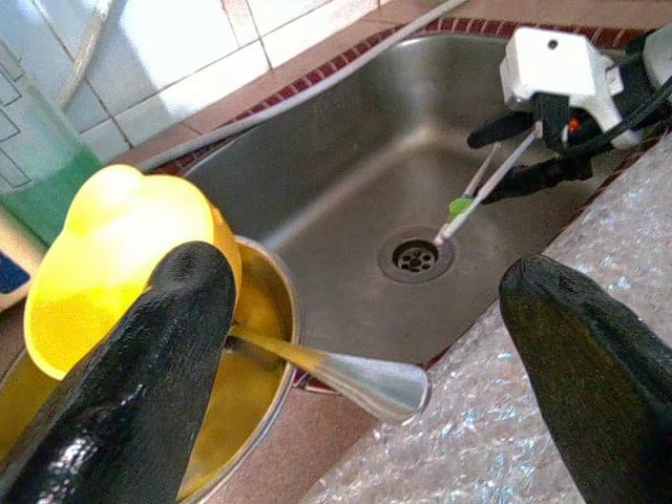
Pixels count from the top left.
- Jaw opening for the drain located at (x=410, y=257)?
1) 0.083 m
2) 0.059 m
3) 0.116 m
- 1) 0.083 m
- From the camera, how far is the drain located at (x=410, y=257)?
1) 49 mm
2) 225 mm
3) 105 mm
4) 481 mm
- 4) 481 mm
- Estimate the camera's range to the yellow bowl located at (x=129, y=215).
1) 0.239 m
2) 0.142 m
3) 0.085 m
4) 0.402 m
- 1) 0.239 m
